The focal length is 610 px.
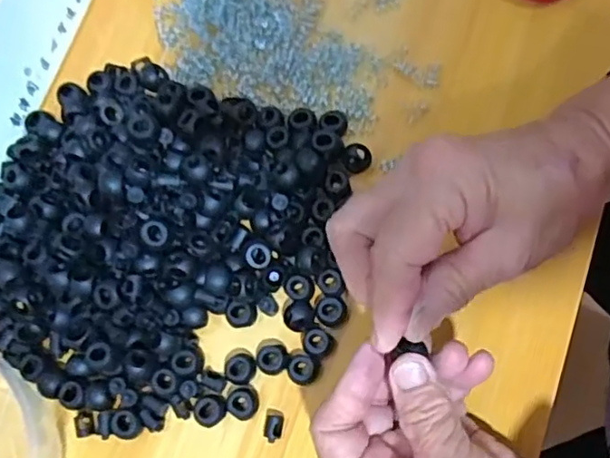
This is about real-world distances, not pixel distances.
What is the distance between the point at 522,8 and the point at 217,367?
298mm

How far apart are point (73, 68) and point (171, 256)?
0.170 m

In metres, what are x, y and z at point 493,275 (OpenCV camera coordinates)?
(0.083, 0.020, 0.258)

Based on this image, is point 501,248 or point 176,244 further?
point 176,244

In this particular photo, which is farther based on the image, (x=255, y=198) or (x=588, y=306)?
(x=588, y=306)

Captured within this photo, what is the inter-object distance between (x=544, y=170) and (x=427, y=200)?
0.052 metres

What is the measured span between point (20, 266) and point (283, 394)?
6.48 inches

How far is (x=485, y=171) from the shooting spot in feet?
0.791

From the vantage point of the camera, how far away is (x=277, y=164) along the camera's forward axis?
0.368 m

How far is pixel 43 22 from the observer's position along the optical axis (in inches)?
16.81

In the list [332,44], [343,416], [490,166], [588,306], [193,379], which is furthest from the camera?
[588,306]

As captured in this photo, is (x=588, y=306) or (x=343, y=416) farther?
(x=588, y=306)

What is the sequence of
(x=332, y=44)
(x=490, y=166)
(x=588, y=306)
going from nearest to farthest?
(x=490, y=166) < (x=332, y=44) < (x=588, y=306)

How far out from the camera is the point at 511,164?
0.798ft

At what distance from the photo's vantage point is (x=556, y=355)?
320mm

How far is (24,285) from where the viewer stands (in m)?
0.369

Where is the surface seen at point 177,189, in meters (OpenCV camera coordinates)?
(-0.072, -0.022, 0.371)

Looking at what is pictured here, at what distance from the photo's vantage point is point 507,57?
1.269 ft

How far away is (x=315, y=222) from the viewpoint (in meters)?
0.366

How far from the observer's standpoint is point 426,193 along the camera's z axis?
24.1 centimetres

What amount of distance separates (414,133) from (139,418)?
23.3 cm

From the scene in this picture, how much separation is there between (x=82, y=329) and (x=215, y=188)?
10.8cm

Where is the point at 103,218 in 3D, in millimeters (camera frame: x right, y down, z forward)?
(-112, -5, 368)
